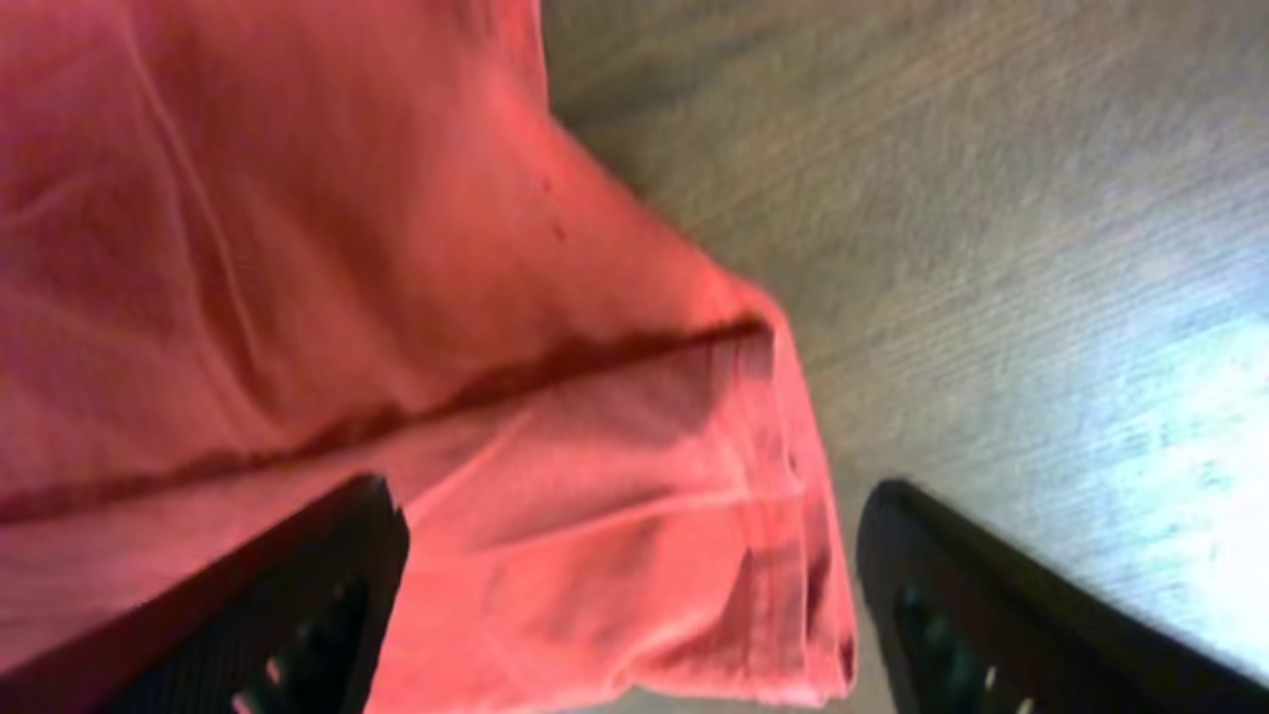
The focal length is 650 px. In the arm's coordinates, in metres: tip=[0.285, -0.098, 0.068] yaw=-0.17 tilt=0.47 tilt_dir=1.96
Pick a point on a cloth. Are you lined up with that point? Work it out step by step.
Cloth: pixel (342, 280)
Where the gripper would land: (701, 485)
Gap right in the image ≈ -0.108 m
Gap up in the image ≈ 0.054 m
Image right, in the arm's axes = (cos(yaw), sin(yaw)) = (cos(-0.17), sin(-0.17)) = (0.986, -0.169)
Image up, in the arm's axes = (-sin(yaw), cos(yaw)) = (0.169, 0.986)
Move = gap right * image right + gap up * image up = -0.108 * (0.986, -0.169) + 0.054 * (0.169, 0.986) = (-0.097, 0.071) m
Goal = tip + move = (0.285, -0.098) + (-0.097, 0.071) = (0.188, -0.027) m
Length of the move = sqrt((-0.097)^2 + 0.071^2) = 0.120 m
Lined up (within 0.02 m)? 0.120 >= 0.02, so no
